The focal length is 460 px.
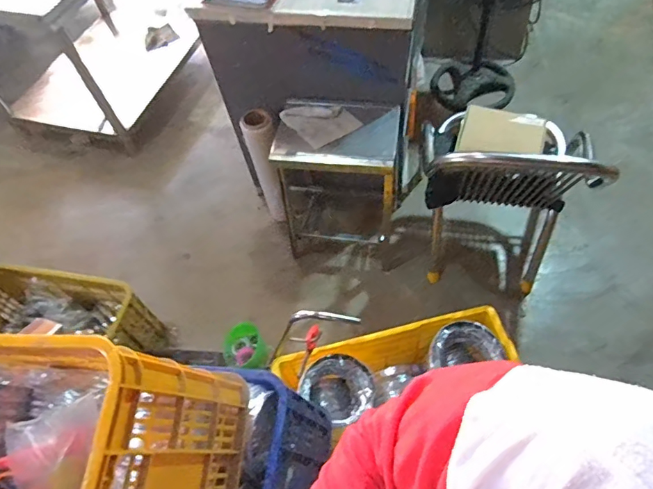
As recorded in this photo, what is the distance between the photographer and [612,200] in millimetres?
1782

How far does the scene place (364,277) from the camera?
5.641ft

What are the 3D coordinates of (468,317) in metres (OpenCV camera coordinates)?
(0.395, 0.203, 1.250)

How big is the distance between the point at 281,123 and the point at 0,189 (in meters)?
1.522

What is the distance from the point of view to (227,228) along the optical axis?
1829 millimetres

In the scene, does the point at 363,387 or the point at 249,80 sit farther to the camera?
the point at 249,80

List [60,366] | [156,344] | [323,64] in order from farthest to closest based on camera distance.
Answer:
[156,344]
[323,64]
[60,366]

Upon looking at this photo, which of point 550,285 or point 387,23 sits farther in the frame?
point 550,285

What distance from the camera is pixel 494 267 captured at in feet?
5.536

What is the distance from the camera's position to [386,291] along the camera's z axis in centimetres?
170.5

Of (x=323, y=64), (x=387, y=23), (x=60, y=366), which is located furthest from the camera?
(x=323, y=64)

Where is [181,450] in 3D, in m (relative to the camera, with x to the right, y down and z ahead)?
(-0.195, 0.280, 0.647)

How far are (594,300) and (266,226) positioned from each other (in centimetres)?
127.6

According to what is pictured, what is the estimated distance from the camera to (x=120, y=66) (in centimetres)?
235.5

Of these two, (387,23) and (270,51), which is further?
(270,51)

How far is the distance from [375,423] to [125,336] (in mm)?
1263

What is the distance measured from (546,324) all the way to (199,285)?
1.265m

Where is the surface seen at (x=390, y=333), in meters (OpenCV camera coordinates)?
(0.175, 0.240, 1.236)

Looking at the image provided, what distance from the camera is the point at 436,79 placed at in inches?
84.52

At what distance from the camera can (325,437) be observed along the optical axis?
108.8cm

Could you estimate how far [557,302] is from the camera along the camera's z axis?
158.1cm

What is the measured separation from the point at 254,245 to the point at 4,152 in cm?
144.2

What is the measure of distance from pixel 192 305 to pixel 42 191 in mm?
1062
